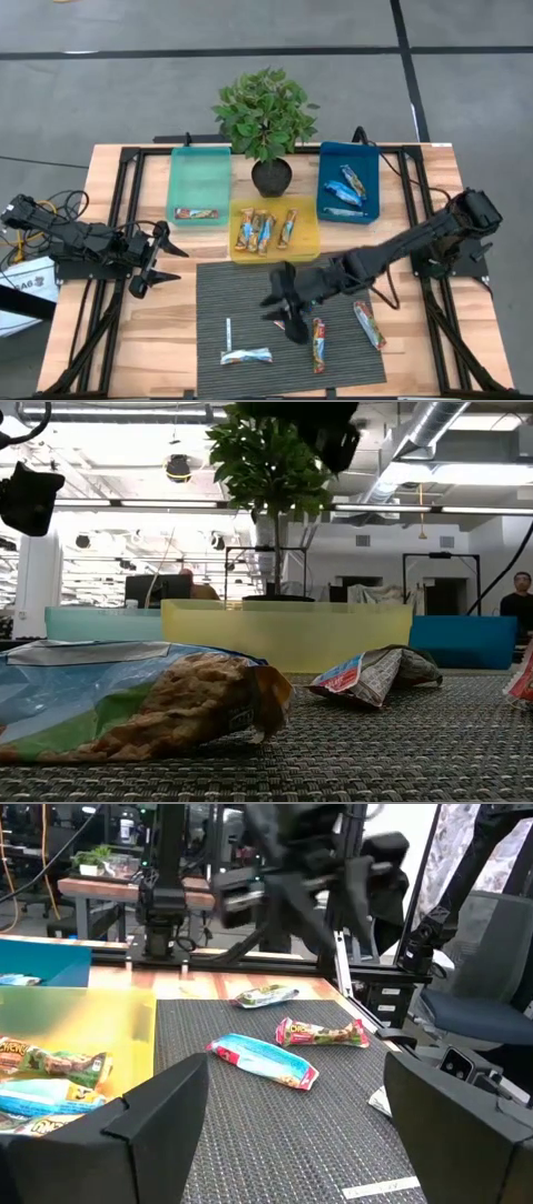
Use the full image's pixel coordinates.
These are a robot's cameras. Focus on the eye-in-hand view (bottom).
viewer distance to the blue bar at (262, 1059) (cm): 42
required lateral move for the blue bar at (262, 1059): left
